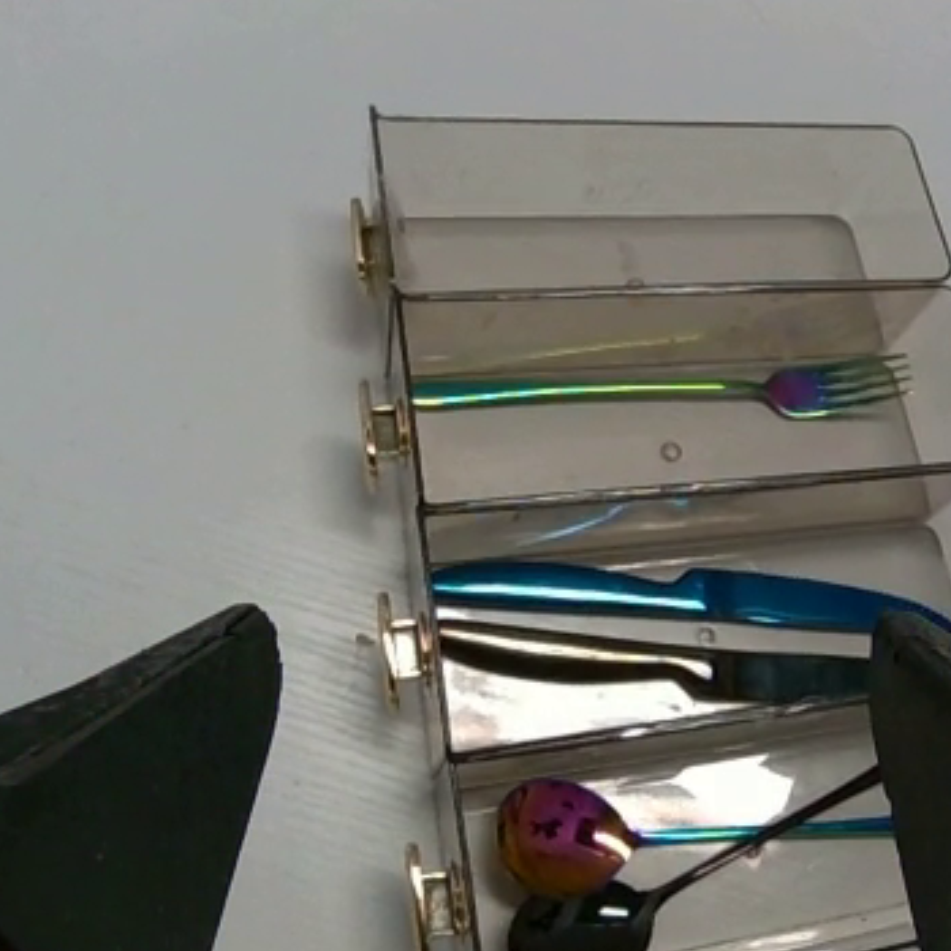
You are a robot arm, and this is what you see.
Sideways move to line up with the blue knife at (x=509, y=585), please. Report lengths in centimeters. 3.2 to the left
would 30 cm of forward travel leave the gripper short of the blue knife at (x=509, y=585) no
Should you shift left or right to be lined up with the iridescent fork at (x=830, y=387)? right
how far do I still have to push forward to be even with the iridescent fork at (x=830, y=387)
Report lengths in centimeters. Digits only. 25.8
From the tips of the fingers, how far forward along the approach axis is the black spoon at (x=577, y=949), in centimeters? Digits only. 2.5
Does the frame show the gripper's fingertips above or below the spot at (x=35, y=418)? below
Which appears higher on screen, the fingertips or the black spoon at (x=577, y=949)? the fingertips
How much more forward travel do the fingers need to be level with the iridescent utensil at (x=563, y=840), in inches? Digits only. 2.2
